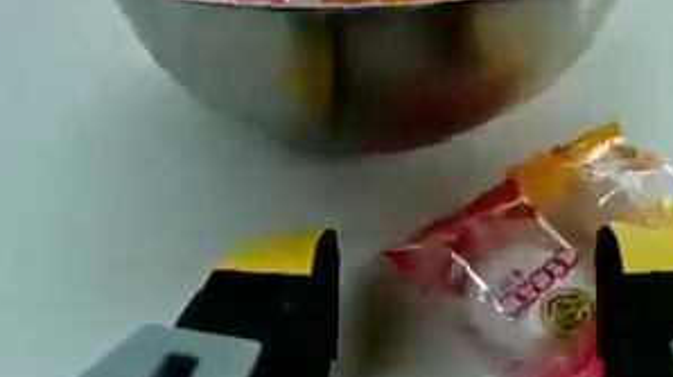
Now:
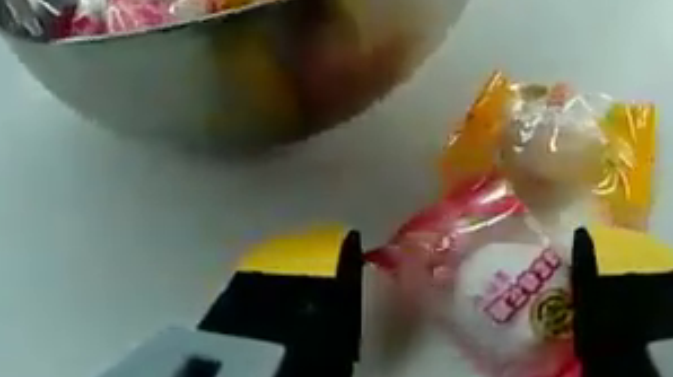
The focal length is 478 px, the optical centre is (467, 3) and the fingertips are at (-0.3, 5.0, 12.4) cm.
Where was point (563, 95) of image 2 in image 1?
[641, 150]
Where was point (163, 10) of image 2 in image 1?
out of view
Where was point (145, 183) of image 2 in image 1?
[223, 160]
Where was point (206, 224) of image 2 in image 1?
[282, 213]
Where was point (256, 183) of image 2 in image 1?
[337, 185]
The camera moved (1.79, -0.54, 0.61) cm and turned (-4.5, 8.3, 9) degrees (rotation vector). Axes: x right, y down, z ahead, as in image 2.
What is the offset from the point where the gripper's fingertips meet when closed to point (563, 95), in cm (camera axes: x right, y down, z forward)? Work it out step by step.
Match in image 1: (641, 150)
Lens distortion: too large to triangulate
Depth by eye: about 16.7 cm
Right of the camera: about 3.5 cm
Down from the camera: about 3.3 cm
From the fingertips = (right, down, depth) - fingertips = (3.5, 3.3, 16.7) - (-0.3, 5.0, 12.4) = (3.8, -1.7, 4.3) cm
Is that point where the fingertips would close? no
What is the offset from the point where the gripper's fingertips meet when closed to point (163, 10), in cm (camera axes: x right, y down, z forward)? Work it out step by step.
Match in image 1: out of view, so can't triangulate
Depth by eye: about 14.4 cm
Right of the camera: about -10.7 cm
Down from the camera: about 0.2 cm
From the fingertips = (right, down, depth) - fingertips = (-10.7, 0.2, 14.4) - (-0.3, 5.0, 12.4) = (-10.4, -4.8, 2.0) cm
Is that point where the fingertips would close? no
